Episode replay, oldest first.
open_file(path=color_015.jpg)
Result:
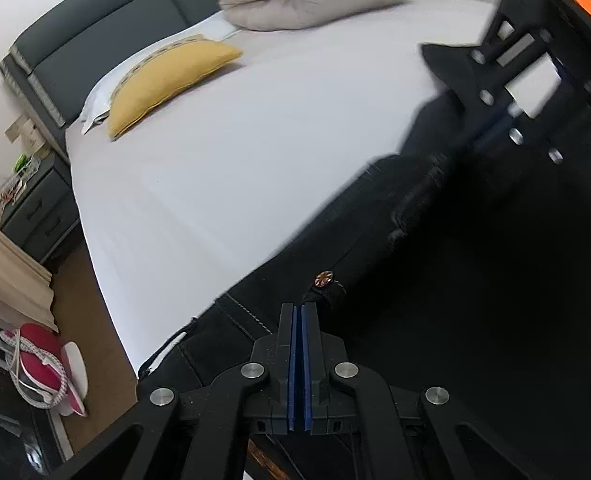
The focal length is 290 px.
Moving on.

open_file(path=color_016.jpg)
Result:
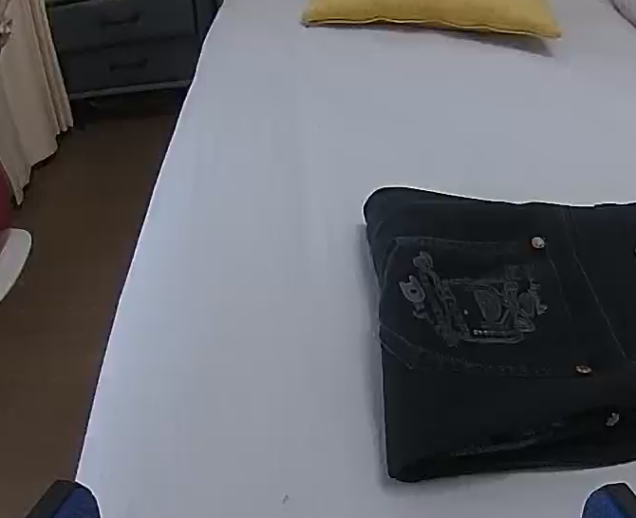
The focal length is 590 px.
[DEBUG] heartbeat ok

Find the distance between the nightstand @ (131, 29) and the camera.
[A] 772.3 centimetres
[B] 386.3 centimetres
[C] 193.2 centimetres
[C] 193.2 centimetres

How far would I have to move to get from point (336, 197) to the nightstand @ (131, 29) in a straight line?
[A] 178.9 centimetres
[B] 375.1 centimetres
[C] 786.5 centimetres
[A] 178.9 centimetres

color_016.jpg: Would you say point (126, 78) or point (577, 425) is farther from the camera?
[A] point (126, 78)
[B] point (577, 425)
[A] point (126, 78)

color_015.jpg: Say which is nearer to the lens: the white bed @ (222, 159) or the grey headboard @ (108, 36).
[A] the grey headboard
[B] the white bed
[B] the white bed

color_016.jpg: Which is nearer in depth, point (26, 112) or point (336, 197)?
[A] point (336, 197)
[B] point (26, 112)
[A] point (336, 197)

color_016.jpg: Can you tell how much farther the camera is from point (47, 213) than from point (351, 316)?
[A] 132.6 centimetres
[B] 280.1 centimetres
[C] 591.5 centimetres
[A] 132.6 centimetres

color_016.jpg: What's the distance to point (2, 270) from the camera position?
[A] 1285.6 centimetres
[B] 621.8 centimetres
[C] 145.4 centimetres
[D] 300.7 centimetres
[C] 145.4 centimetres

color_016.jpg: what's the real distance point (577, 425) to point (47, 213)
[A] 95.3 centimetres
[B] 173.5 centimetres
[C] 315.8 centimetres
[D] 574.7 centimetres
[B] 173.5 centimetres

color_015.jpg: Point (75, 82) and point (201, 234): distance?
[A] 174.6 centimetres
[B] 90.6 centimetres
[A] 174.6 centimetres

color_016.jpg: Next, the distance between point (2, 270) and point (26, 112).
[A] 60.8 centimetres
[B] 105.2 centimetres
[A] 60.8 centimetres

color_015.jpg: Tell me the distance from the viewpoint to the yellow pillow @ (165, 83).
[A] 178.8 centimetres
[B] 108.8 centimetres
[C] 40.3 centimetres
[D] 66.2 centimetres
[D] 66.2 centimetres

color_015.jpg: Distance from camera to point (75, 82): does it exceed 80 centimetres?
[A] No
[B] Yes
[B] Yes

